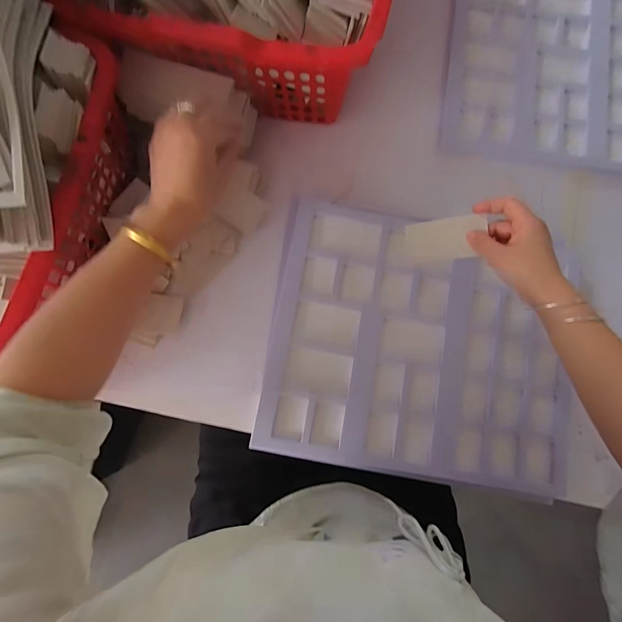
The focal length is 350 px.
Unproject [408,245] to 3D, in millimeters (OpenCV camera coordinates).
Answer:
(140, -94, 485)

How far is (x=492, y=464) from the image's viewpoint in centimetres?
45.6

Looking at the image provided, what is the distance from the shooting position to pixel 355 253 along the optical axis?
0.50 m

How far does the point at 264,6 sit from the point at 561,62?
49.6 centimetres

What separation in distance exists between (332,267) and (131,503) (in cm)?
114.9

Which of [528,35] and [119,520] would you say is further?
[119,520]

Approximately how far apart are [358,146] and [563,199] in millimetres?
344

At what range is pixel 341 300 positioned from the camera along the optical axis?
488 mm

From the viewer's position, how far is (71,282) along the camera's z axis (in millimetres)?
304

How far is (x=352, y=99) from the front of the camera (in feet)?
1.87

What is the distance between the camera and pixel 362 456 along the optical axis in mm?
453

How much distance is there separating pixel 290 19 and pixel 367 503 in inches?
23.41

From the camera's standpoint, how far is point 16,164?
30.7cm

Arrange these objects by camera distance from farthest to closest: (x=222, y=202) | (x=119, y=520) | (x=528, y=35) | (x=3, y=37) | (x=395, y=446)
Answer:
1. (x=119, y=520)
2. (x=528, y=35)
3. (x=222, y=202)
4. (x=395, y=446)
5. (x=3, y=37)

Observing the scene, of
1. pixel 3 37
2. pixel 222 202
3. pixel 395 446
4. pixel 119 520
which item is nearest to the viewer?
pixel 3 37

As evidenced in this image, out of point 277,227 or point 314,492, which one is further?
point 277,227

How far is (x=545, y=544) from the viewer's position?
0.94 m

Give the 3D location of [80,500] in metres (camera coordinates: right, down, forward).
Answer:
(-0.173, 0.143, 0.274)

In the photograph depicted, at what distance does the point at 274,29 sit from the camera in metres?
0.43

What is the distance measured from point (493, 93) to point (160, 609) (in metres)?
0.75

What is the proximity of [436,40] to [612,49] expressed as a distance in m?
0.30

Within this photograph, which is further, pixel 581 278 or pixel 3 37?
pixel 581 278

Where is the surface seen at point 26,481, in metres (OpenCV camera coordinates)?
(-0.180, 0.108, 0.234)
